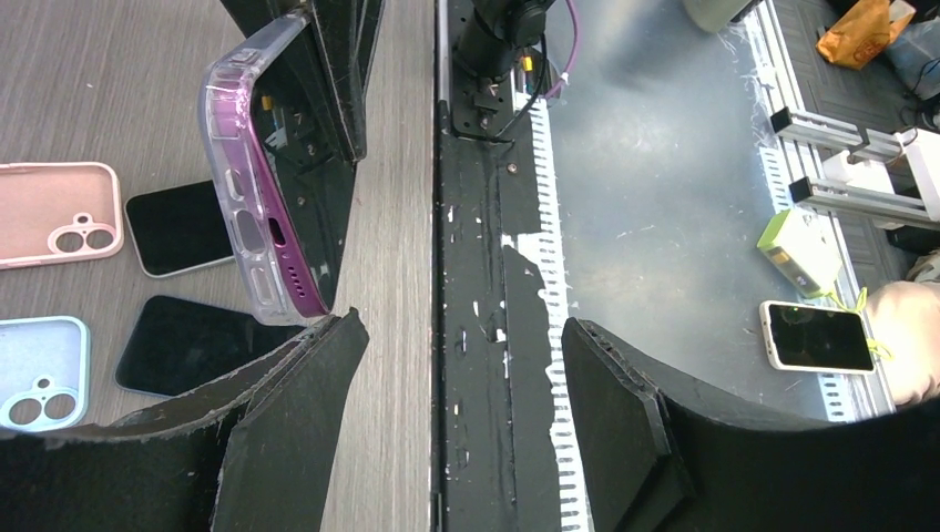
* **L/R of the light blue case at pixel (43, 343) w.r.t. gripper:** left
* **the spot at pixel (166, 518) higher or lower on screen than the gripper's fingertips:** lower
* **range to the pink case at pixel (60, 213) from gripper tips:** 362 millimeters
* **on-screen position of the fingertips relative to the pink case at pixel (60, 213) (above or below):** below
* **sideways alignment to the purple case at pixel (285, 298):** left by 47 millimeters
